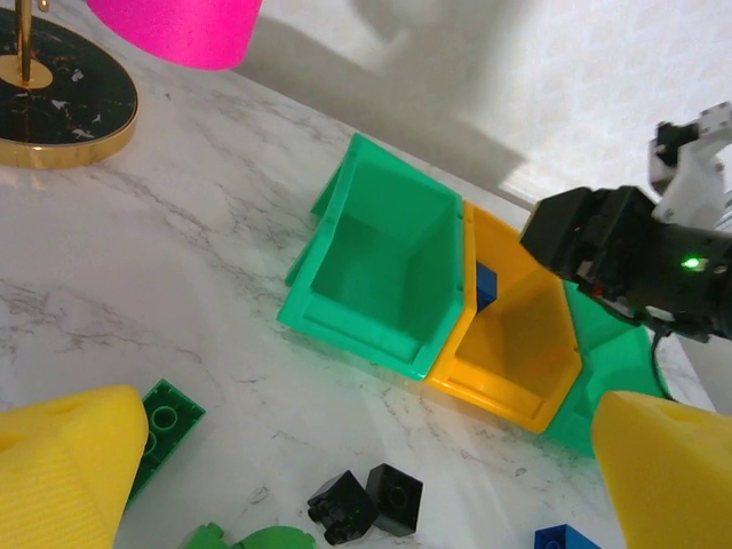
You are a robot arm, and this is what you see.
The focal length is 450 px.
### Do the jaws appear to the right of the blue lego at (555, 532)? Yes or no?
No.

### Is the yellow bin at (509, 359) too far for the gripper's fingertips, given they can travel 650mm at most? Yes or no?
No.

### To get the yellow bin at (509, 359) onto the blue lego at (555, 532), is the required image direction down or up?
down

